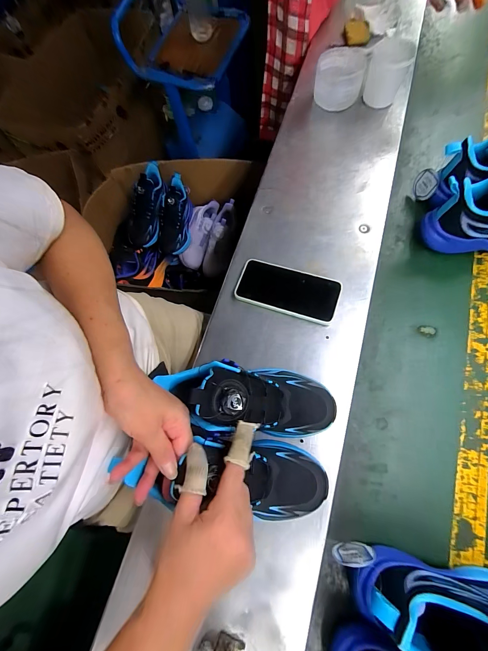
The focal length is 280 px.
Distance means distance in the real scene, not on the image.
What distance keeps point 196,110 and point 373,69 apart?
39.00 inches

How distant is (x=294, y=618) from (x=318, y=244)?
0.513m

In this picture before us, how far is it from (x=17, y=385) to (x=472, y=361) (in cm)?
54.3

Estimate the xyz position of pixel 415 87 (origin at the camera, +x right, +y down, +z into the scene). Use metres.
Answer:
(0.370, -0.513, 0.600)

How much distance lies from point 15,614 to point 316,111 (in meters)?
1.766

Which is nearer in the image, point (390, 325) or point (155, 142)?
point (390, 325)

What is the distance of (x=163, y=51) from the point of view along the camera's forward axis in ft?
3.071

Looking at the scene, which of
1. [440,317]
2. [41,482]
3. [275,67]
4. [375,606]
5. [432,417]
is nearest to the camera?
[41,482]

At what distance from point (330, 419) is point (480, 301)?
1.059ft

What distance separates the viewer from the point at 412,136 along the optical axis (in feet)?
1.837

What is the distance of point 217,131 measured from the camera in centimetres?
126.3

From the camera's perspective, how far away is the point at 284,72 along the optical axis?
0.714m

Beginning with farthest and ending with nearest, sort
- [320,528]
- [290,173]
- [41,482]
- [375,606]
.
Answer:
[290,173] > [320,528] > [375,606] > [41,482]

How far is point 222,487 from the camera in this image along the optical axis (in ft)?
0.819

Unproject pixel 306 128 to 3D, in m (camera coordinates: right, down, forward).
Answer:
(0.130, -0.407, 0.576)

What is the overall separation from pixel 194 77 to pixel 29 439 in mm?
1120

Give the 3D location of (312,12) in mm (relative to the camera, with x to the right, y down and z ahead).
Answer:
(162, -733, 651)

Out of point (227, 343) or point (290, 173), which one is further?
point (290, 173)

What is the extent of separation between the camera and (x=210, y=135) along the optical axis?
4.167ft

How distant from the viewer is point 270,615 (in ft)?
1.074

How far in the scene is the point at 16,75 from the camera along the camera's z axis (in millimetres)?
1166

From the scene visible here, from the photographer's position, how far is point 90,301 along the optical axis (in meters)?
0.279

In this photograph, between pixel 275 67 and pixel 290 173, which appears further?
pixel 275 67
